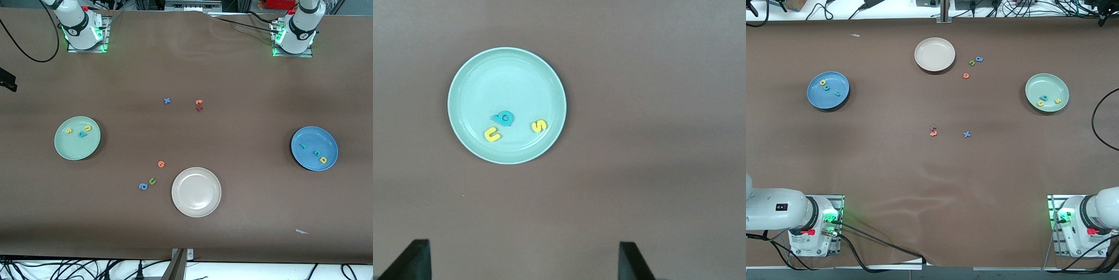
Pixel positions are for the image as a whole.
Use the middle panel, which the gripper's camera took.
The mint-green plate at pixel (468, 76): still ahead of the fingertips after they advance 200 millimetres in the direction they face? yes
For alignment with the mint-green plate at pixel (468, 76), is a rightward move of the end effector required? no
